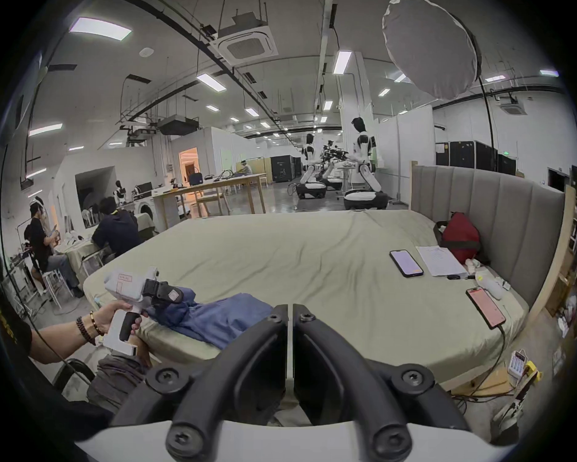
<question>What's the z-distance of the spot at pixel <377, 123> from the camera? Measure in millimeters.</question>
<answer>3249mm.</answer>
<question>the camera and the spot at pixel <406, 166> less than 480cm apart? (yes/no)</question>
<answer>Yes.</answer>
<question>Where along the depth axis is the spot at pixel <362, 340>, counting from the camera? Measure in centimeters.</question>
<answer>30.0cm.</answer>
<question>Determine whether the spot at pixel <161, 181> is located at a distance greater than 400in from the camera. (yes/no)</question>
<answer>No.</answer>
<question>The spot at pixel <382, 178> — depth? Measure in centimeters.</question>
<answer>356.2cm.</answer>
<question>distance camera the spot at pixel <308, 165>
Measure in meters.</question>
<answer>3.878m.</answer>
